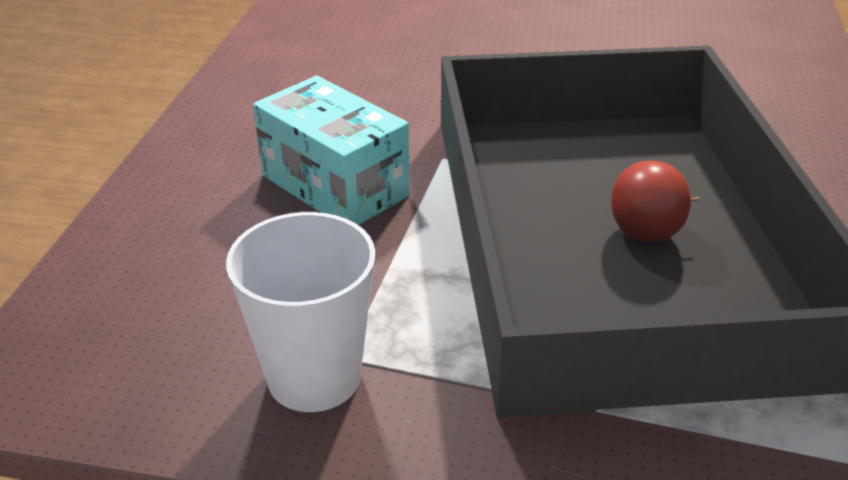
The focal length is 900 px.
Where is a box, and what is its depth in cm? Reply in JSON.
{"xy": [333, 149], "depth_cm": 72.5}
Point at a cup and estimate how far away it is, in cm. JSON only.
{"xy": [305, 333], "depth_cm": 54.5}
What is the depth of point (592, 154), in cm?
85.1
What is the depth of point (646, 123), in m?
0.896
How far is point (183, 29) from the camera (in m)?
2.900
